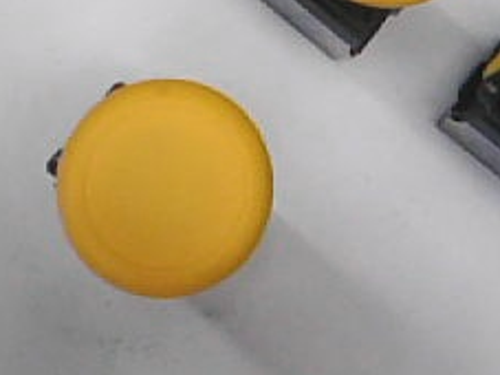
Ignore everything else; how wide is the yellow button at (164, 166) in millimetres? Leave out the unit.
37
